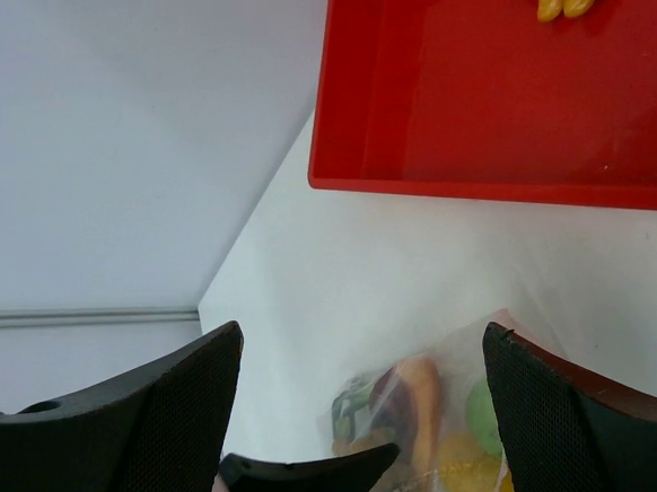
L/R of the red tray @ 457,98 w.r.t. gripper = right
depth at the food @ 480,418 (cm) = 42.3
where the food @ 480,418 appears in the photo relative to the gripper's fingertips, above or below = below
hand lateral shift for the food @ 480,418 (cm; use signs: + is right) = 11.3
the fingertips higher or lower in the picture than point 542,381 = higher
